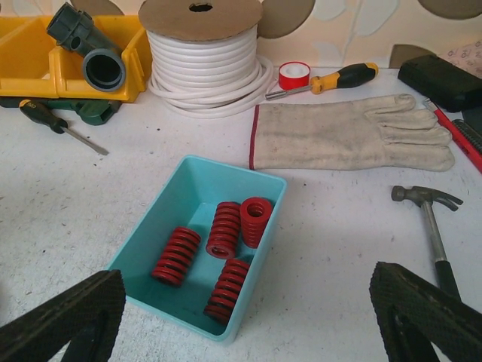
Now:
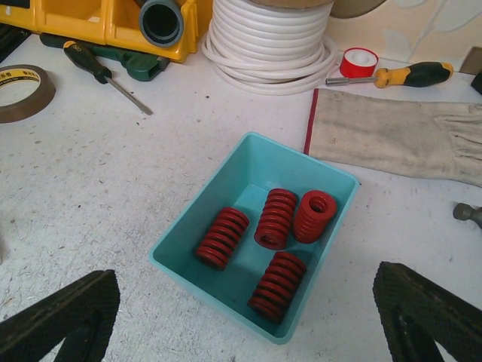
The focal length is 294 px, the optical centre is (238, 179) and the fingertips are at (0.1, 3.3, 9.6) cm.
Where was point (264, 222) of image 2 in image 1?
[214, 235]
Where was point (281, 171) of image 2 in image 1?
[226, 186]
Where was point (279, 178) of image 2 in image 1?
[226, 192]
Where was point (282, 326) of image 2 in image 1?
[227, 326]
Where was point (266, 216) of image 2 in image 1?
[215, 229]
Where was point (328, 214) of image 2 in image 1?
[265, 216]
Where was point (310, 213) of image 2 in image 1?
[249, 218]
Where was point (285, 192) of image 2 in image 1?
[229, 204]
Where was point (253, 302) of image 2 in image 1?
[207, 310]
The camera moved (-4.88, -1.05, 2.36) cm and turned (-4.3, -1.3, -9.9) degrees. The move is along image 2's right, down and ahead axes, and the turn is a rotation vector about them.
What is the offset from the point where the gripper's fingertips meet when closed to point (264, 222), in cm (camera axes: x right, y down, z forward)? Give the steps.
Match in image 1: (214, 235)
Lens distortion: small
Corrected for the turn = (214, 235) rotated by (4.3, 1.3, 9.9) degrees = (214, 208)
Shift in x = 214 - 264 = -50 px
Pixels from centre = 214 - 238 = -24 px
Depth = (focal length * move right - pixels from centre * move ahead) / shift = (294 * (-4.88) - (-24) * 2.36) / (-50) = (-1434.72 - (-56.64)) / (-50) = -1378.08 / (-50) = 27.6 cm
Right of the camera = (x - centre x) * depth / focal length = (264 - 238) * 27.6 / 294 = 2.4 cm
Down from the camera = (y - centre y) * depth / focal length = (222 - 179) * 27.6 / 294 = 4.0 cm
Offset = (right, down, depth) - fingertips = (2.4, 4.0, 27.6) - (0.1, 3.3, 9.6) = (2.3, 0.7, 18.0) cm
Would closing now pinch that exact spot? no
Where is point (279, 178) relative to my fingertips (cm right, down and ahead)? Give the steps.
Match in image 1: (226, 192)
Lens distortion: small
Corrected for the turn = (226, 192) rotated by (4.3, 1.3, 9.9) degrees = (232, 168)
Shift in x = 232 - 279 = -47 px
Pixels from centre = 232 - 238 = -6 px
Depth = (focal length * move right - pixels from centre * move ahead) / shift = (294 * (-4.88) - (-6) * 2.36) / (-47) = (-1434.72 - (-14.16)) / (-47) = -1420.56 / (-47) = 30.2 cm
Right of the camera = (x - centre x) * depth / focal length = (279 - 238) * 30.2 / 294 = 4.2 cm
Down from the camera = (y - centre y) * depth / focal length = (178 - 179) * 30.2 / 294 = -0.1 cm
Offset = (right, down, depth) - fingertips = (4.2, -0.1, 30.2) - (0.1, 3.3, 9.6) = (4.1, -3.4, 20.6) cm
Would closing now pinch that exact spot? no
